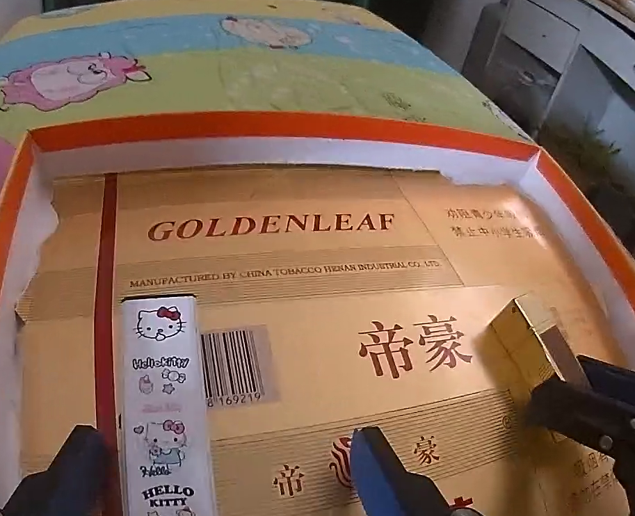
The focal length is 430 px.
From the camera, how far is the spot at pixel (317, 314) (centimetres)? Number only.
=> 15.6
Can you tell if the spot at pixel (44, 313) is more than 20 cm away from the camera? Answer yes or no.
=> no
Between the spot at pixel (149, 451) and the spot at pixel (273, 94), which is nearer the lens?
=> spot at pixel (149, 451)
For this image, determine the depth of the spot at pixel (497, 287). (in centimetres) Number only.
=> 19.4
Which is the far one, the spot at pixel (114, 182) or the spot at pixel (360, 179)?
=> spot at pixel (360, 179)
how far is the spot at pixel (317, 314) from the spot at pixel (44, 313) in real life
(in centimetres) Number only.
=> 10.0
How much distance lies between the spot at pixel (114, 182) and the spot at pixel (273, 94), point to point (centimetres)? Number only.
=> 14.1
